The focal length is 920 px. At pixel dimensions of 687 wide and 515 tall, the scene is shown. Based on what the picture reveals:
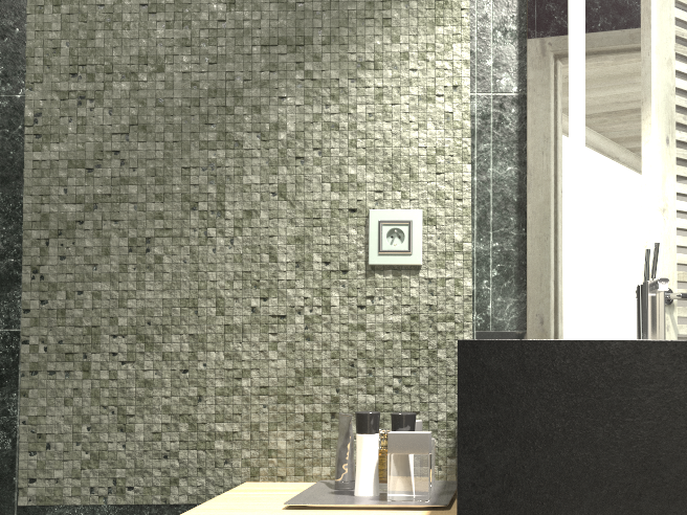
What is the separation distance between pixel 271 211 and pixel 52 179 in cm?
52

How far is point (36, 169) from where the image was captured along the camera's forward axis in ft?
7.60

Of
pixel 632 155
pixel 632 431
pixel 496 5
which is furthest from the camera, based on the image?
pixel 496 5

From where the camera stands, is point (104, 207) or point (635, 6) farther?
point (104, 207)

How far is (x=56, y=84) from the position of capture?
2.32 m

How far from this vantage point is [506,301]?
6.82 feet

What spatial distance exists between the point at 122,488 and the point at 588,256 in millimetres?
1187

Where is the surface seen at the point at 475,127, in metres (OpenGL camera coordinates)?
(0.31, 0.31, -2.13)

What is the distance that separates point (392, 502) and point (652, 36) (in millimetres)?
1186

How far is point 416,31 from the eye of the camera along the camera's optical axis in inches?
85.6

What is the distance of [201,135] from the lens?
2.25 m

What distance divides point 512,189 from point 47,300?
1107 millimetres

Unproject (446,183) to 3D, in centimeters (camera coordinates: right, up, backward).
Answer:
(24, 17, -213)

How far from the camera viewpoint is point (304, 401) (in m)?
2.14

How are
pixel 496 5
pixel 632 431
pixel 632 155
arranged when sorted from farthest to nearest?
pixel 496 5 → pixel 632 155 → pixel 632 431

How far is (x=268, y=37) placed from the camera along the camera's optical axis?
224cm

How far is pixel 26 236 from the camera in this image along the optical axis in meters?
2.30

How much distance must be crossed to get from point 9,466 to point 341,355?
31.6 inches

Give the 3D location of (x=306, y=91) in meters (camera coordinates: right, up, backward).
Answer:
(-0.08, 0.39, -2.21)

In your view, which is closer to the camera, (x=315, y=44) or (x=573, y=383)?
(x=573, y=383)

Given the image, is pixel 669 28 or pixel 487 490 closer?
pixel 487 490

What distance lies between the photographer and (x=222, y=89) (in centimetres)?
225

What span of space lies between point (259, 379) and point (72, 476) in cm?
48
